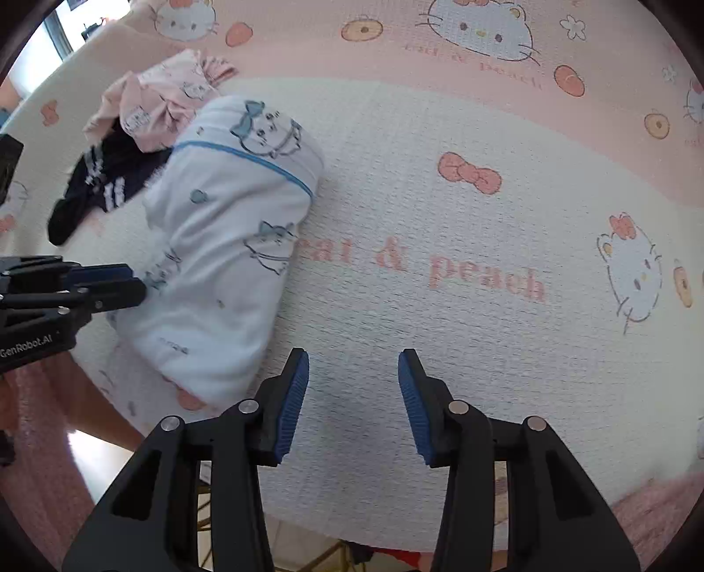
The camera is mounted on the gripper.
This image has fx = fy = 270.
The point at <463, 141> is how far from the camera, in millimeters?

around 194mm

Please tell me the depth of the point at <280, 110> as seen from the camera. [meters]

around 0.226m

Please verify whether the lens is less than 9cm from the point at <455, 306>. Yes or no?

no

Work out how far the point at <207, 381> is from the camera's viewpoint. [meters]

around 0.122m

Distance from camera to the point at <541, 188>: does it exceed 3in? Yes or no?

yes

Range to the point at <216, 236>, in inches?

around 4.8in

